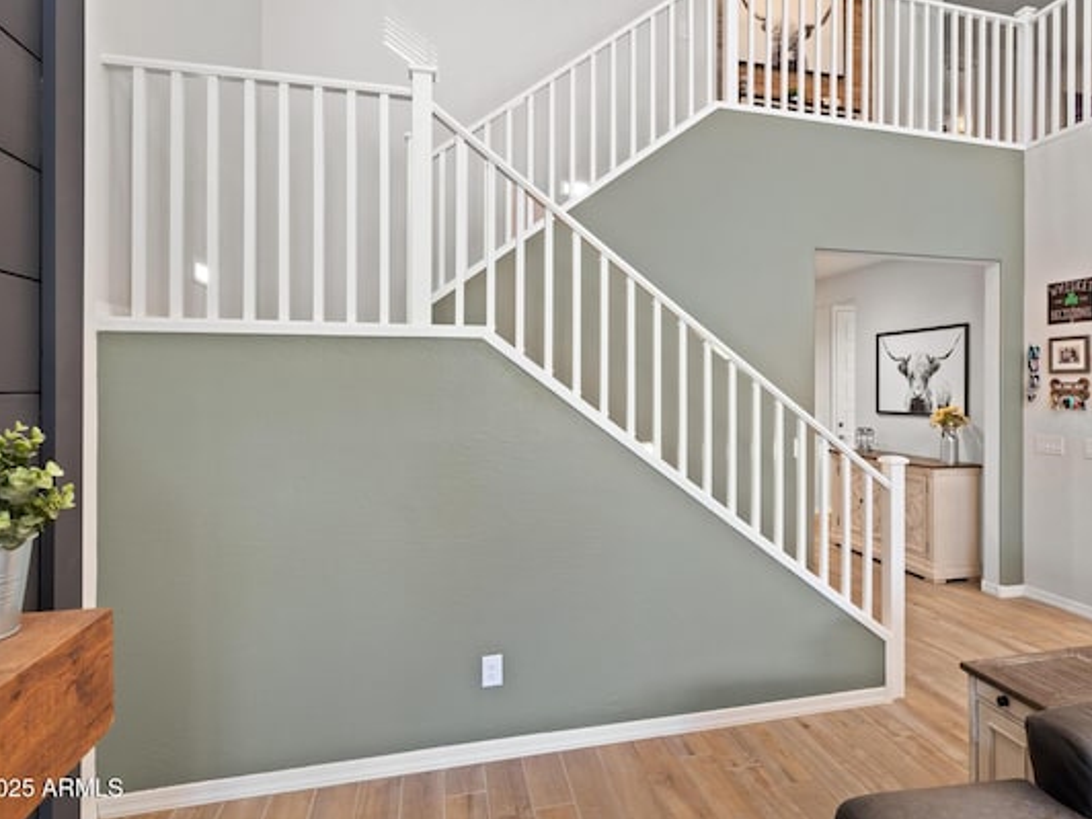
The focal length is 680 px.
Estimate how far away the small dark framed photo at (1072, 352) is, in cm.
434.8
